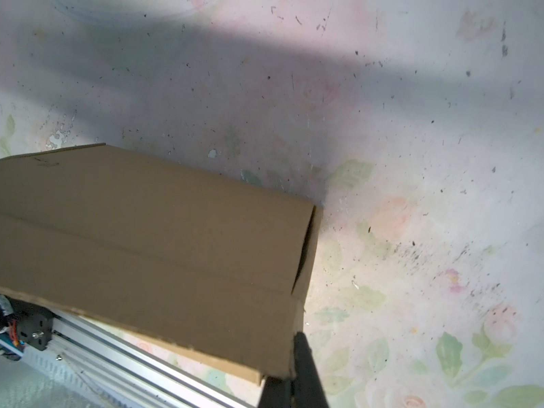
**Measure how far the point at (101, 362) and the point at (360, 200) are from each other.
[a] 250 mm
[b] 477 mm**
b

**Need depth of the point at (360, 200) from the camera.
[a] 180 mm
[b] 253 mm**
b

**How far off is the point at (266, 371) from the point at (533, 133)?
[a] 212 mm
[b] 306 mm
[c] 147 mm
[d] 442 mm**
b

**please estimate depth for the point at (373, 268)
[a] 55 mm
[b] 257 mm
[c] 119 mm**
b

